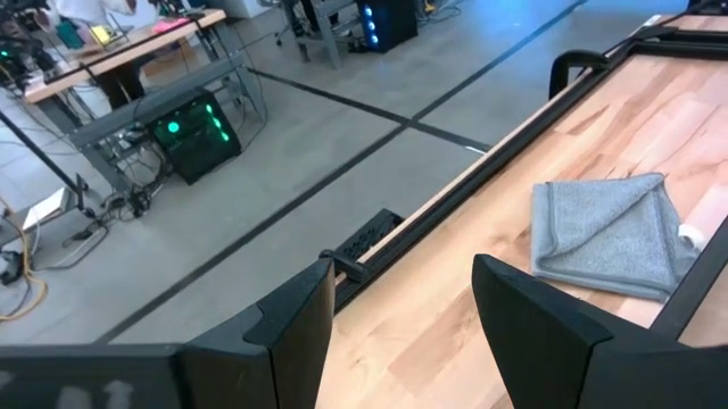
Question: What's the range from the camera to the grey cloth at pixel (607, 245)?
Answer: Approx. 16.2 in.

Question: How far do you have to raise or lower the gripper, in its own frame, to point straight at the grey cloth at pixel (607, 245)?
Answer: Down 4.9 in.

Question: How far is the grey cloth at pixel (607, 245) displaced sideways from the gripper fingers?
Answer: Right 10.2 in.

